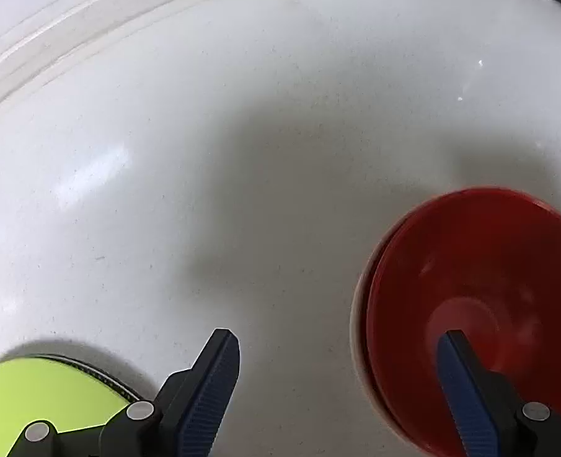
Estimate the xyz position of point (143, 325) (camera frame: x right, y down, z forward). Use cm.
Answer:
(-8.5, 5.7, 21.7)

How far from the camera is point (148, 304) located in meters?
0.22

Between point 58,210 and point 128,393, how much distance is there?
150 mm

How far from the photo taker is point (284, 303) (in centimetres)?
21.9

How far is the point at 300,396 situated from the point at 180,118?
0.21 meters

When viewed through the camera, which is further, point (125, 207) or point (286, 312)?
point (125, 207)

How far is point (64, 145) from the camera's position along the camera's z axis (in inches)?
11.07

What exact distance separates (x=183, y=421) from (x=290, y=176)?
197mm

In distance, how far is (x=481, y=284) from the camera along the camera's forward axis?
176 millimetres

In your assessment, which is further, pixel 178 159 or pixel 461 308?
pixel 178 159

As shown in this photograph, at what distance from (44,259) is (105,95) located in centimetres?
15.1

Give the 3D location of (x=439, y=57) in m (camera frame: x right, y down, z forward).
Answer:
(0.141, -0.159, 0.303)

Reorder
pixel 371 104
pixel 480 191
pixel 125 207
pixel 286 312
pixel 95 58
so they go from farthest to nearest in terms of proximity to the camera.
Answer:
pixel 95 58
pixel 371 104
pixel 125 207
pixel 286 312
pixel 480 191

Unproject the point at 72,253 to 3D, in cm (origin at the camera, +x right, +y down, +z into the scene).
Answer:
(-14.8, 1.6, 24.0)

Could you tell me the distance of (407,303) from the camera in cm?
16.6

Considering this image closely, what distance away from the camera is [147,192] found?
0.839ft

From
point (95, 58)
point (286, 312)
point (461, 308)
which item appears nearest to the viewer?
point (461, 308)

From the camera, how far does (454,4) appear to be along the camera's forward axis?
346 mm

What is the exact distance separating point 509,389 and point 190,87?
0.987 ft

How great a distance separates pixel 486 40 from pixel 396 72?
130mm

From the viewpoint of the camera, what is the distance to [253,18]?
1.094ft

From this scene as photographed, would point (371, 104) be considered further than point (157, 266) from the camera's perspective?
Yes

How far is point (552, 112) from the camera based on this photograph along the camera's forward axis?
27.5 cm
